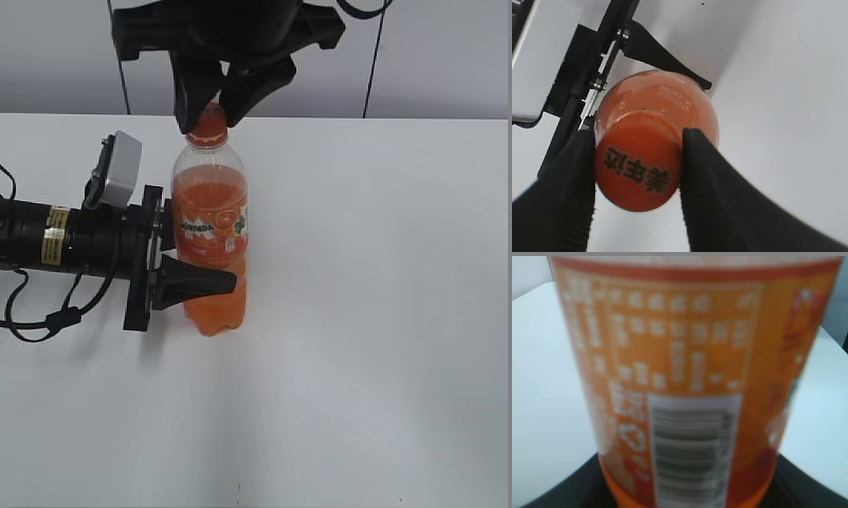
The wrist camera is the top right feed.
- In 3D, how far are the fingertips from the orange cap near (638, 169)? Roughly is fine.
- Roughly 0.01 metres
